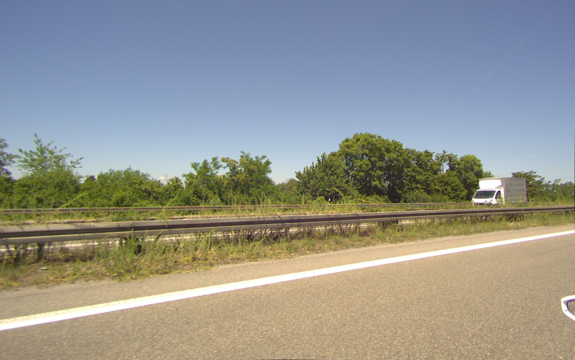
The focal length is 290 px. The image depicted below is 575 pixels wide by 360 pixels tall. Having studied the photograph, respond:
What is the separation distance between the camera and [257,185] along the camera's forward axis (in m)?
35.4

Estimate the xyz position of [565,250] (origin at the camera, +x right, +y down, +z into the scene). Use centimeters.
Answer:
(694, 165, 742)

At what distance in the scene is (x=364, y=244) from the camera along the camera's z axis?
7797mm

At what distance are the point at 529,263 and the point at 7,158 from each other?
3996cm

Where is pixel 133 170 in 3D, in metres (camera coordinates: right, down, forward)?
(-17.89, -1.28, 33.83)

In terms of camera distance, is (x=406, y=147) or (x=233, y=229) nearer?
(x=233, y=229)

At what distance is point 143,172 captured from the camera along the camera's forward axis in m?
34.0

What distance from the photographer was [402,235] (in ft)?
30.3

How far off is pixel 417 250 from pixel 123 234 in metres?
6.29

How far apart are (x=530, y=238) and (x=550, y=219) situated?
7597 mm

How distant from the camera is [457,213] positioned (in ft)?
40.0

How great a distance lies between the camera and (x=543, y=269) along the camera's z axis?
5570 mm

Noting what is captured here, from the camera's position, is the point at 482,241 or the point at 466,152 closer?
the point at 482,241

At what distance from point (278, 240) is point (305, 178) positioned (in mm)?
32369

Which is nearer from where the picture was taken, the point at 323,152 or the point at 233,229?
the point at 233,229

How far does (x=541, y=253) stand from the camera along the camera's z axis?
23.2 feet

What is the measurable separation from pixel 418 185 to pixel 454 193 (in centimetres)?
1090

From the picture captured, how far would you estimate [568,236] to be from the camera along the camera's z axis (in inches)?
383

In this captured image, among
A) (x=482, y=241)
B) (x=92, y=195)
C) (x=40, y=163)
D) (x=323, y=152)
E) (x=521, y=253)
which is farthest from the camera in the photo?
(x=323, y=152)

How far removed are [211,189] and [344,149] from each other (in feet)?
62.9

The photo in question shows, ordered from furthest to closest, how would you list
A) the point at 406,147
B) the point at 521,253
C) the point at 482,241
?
the point at 406,147
the point at 482,241
the point at 521,253

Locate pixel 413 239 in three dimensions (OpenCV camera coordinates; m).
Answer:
(3.68, 1.63, 8.75)

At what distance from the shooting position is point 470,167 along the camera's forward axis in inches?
2257
